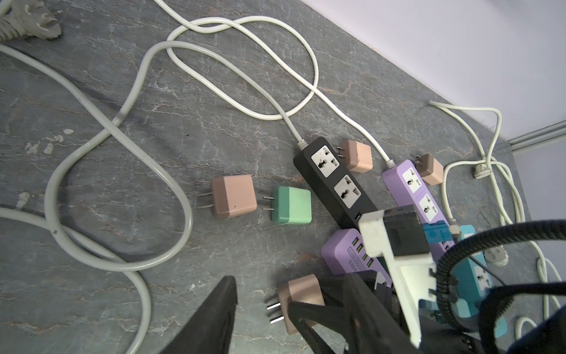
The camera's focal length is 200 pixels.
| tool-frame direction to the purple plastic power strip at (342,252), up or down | down |
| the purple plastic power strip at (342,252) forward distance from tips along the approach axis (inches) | 4.6 |
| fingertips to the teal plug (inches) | 5.8 |
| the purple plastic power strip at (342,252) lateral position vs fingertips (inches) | right by 2.8 |
